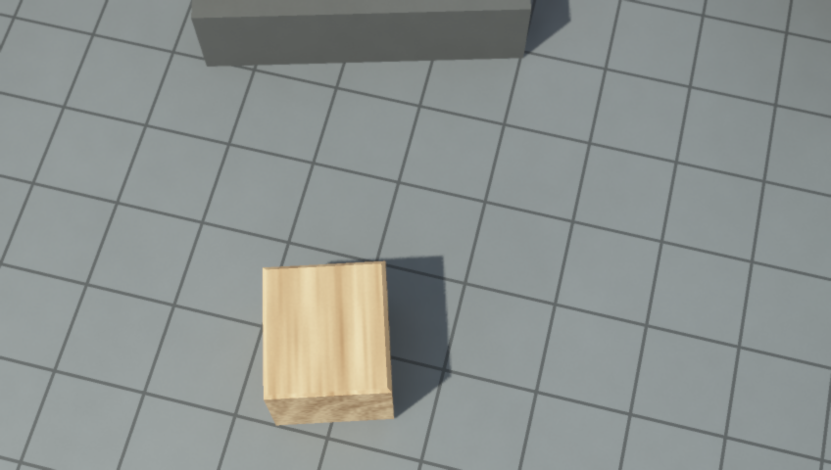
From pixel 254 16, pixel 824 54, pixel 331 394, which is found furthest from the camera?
pixel 824 54

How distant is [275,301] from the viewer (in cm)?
31.4

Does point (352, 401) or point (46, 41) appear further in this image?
point (46, 41)

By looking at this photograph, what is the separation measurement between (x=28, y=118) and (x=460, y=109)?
0.135 metres

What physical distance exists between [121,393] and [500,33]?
0.510ft

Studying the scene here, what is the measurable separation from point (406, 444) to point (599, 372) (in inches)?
2.32

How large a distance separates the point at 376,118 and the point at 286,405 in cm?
10.2

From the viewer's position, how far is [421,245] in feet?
1.161

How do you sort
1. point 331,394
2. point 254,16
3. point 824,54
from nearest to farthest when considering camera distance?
point 331,394
point 254,16
point 824,54

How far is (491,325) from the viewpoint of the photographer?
13.56 inches

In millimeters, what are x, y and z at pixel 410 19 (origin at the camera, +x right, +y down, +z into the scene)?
(-2, -65, 354)

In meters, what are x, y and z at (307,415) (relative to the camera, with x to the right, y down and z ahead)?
(-0.030, 0.049, 0.324)

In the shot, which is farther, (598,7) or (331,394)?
(598,7)

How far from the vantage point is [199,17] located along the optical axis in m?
0.351

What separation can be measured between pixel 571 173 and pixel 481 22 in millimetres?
54

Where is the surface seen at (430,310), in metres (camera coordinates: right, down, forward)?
(0.004, 0.022, 0.346)

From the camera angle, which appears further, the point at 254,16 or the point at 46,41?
the point at 46,41

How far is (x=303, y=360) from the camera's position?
1.010 ft

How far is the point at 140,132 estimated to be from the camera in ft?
1.207

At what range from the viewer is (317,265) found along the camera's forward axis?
0.318 meters

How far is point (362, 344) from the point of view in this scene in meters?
0.309

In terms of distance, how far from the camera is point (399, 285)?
0.349m

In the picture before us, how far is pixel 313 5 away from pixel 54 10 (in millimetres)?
93
